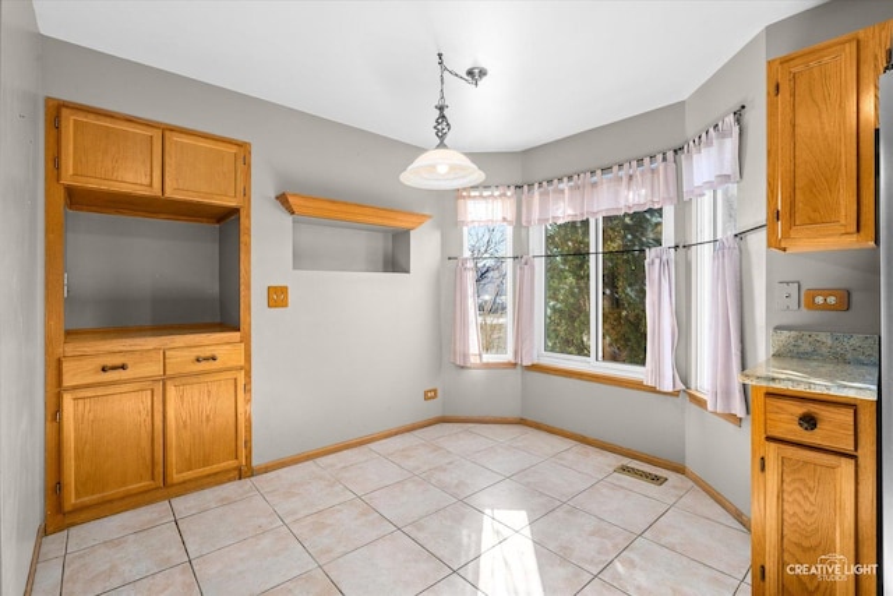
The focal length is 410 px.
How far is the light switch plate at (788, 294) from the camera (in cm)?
203.9
